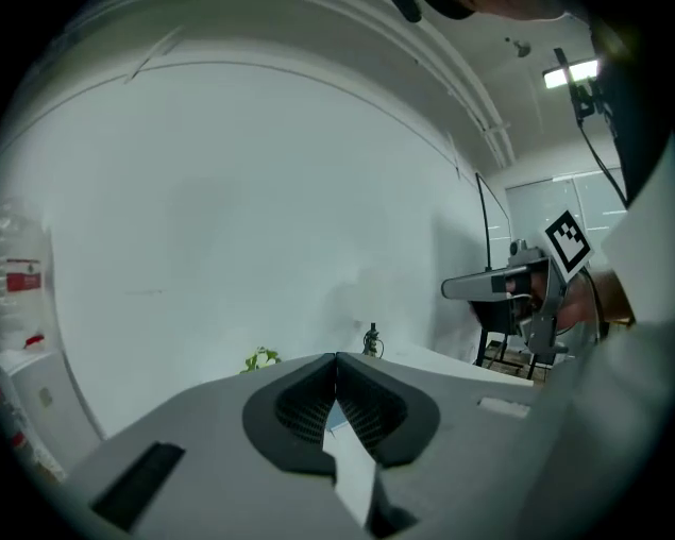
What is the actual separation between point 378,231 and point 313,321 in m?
0.490

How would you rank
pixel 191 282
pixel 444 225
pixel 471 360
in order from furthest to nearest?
pixel 471 360, pixel 444 225, pixel 191 282

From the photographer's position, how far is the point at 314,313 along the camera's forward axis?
56.8 cm

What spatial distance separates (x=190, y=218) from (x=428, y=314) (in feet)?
4.055

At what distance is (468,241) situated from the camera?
1.253m

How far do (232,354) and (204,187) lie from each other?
554 mm

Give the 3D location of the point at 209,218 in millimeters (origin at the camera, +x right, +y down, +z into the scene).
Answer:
(-404, -163, 417)

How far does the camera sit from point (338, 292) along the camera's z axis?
0.616 metres

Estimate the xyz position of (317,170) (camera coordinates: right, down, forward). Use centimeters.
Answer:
(-8.2, -40.5, 58.8)

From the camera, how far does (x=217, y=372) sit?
0.398 meters

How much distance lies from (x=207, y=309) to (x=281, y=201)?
0.433 metres

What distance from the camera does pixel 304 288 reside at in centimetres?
55.5

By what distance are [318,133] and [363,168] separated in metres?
0.265

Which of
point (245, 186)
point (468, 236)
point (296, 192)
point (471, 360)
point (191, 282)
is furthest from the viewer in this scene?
point (471, 360)

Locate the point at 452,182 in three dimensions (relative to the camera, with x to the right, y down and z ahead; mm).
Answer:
(1050, -803, 1176)

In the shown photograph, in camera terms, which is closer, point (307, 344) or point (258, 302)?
point (258, 302)

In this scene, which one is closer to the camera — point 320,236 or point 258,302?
point 258,302

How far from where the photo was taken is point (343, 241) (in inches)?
24.96

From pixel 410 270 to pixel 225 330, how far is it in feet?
2.834

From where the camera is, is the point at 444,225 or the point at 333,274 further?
the point at 444,225

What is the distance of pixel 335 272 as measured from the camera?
613 mm

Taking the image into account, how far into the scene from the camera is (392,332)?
75.1cm

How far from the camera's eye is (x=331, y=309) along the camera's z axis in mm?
599
